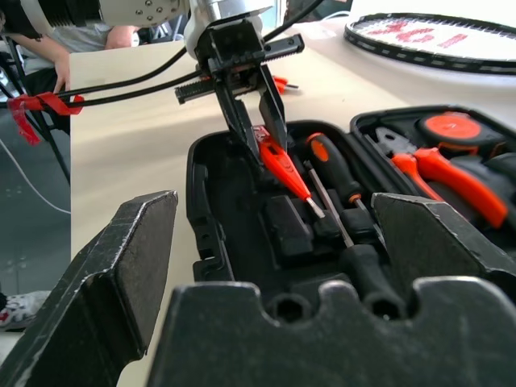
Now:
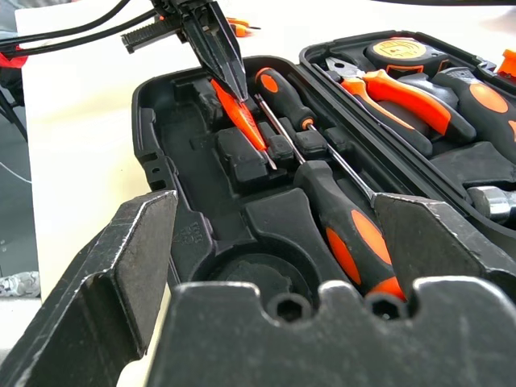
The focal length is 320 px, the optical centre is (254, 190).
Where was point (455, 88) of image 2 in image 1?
[511, 176]
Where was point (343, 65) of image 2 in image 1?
[393, 138]
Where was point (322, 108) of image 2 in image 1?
[371, 184]
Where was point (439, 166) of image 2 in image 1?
hidden
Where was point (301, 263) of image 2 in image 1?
hidden
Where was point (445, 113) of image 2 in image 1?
[499, 203]
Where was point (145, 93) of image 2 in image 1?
[200, 150]
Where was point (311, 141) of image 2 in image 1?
[358, 221]
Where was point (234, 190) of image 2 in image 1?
[277, 261]
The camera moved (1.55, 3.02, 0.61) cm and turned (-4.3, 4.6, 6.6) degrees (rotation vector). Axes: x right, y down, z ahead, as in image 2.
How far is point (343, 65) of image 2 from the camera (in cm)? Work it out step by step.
In image 1: (393, 138)
Lens distortion: small
With the camera's turn undone = (393, 138) rotated by (4.3, -4.6, -6.6) degrees = (357, 101)
Shift in y = 101 - 65 = 36 px
Pixels from centre = 101 - 190 = -89 px
Depth = (focal length * move down - pixels from centre * move ahead) / shift = (320 * 3.02 - (-89) * 0.61) / 36 = (966.4 - (-54.29)) / 36 = 1020.69 / 36 = 28.4 cm
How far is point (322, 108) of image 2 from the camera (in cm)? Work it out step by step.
In image 1: (371, 184)
Lens distortion: small
With the camera's turn undone = (371, 184) rotated by (4.3, -4.6, -6.6) degrees = (340, 149)
Shift in y = 149 - 108 = 41 px
Pixels from centre = 149 - 190 = -41 px
Depth = (focal length * move down - pixels from centre * move ahead) / shift = (320 * 3.02 - (-41) * 0.61) / 41 = (966.4 - (-25.01)) / 41 = 991.41 / 41 = 24.2 cm
